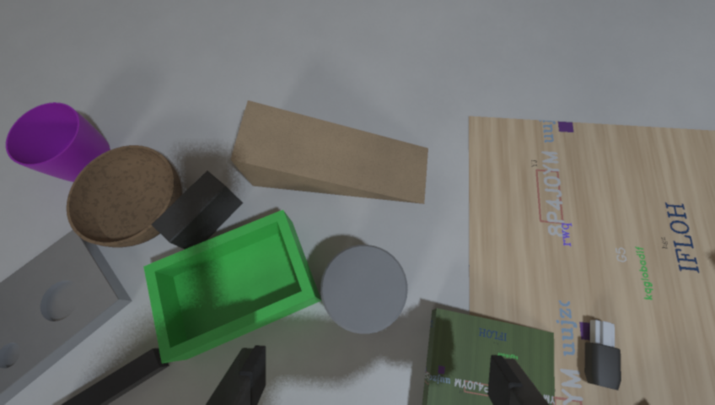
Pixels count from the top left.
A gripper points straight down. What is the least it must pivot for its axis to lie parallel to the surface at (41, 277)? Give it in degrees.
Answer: 90
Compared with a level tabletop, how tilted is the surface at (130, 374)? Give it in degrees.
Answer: 0
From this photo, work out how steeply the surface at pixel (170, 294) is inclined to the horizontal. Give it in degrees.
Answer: 90
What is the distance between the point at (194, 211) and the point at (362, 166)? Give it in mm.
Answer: 127
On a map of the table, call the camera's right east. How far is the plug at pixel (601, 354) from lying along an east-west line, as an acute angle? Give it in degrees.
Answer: 77
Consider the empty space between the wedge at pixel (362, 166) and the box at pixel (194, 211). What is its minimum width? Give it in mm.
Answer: 16
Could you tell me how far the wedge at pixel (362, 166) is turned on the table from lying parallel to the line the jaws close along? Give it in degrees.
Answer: 5
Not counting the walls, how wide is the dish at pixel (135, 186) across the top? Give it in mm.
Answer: 78
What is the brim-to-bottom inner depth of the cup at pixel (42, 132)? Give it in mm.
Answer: 38
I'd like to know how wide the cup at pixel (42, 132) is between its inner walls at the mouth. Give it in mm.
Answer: 55
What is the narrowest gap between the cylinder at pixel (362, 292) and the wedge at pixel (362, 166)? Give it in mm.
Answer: 49
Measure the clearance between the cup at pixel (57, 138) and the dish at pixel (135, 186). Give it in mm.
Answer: 12
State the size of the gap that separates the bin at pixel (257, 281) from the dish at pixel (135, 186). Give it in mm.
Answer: 24
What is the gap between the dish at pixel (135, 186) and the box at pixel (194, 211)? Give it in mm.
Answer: 3
